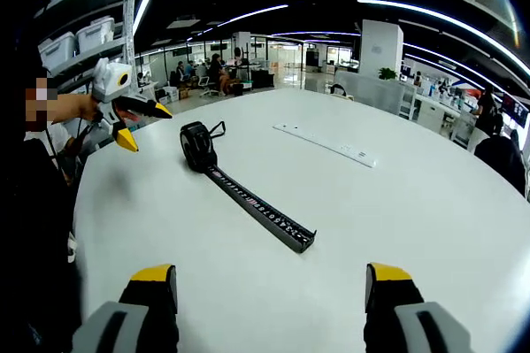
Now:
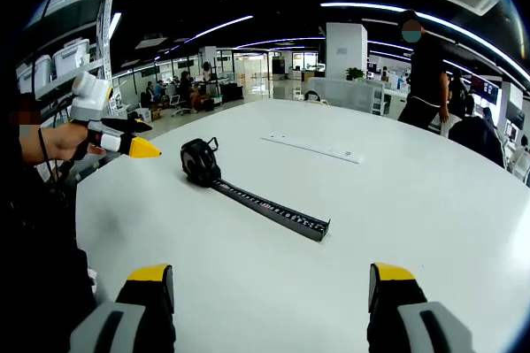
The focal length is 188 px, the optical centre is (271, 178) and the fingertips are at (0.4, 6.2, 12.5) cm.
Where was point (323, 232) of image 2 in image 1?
[305, 244]
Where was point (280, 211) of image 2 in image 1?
[265, 211]
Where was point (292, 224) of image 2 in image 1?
[274, 227]
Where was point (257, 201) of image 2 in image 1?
[245, 195]
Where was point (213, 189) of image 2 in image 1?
[206, 176]
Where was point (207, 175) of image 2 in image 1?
[202, 160]
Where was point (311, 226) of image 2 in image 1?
[294, 233]
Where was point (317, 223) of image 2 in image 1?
[301, 231]
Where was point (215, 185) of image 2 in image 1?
[209, 171]
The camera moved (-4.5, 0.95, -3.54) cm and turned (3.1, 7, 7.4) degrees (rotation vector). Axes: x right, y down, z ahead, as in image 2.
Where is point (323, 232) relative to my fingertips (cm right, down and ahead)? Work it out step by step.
In image 1: (305, 244)
Lens distortion: small
With the camera's turn undone = (305, 244) rotated by (-3.1, -7, -7.4) degrees = (291, 251)
Disparity in x = 291 - 323 = -32 px
Pixels from centre = 291 - 271 = 20 px
Depth = (focal length · move right - pixels from centre · move ahead) / disparity = (188 · (-4.5) - 20 · (-3.54)) / (-32) = (-846 - (-70.8)) / (-32) = -775.2 / (-32) = 24.2 cm
Right of the camera ≈ 7.0 cm
Down from the camera ≈ 7.5 cm
Offset = (right, down, depth) - fingertips = (7.0, 7.5, 24.2) - (0.4, 6.2, 12.5) = (6.6, 1.3, 11.7) cm
If I closed now, would that point be between the fingertips? no
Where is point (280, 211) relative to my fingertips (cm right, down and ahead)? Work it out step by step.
In image 1: (265, 211)
Lens distortion: small
With the camera's turn undone = (265, 211) rotated by (-3.1, -7, -7.4) degrees = (247, 224)
Disparity in x = 247 - 280 = -33 px
Pixels from centre = 247 - 271 = -24 px
Depth = (focal length · move right - pixels from centre · move ahead) / disparity = (188 · (-4.5) - (-24) · (-3.54)) / (-33) = (-846 - 84.96) / (-33) = -930.96 / (-33) = 28.2 cm
Right of the camera ≈ 1.4 cm
Down from the camera ≈ 5.1 cm
Offset = (right, down, depth) - fingertips = (1.4, 5.1, 28.2) - (0.4, 6.2, 12.5) = (1.0, -1.1, 15.7) cm
If I closed now, would that point be between the fingertips? no
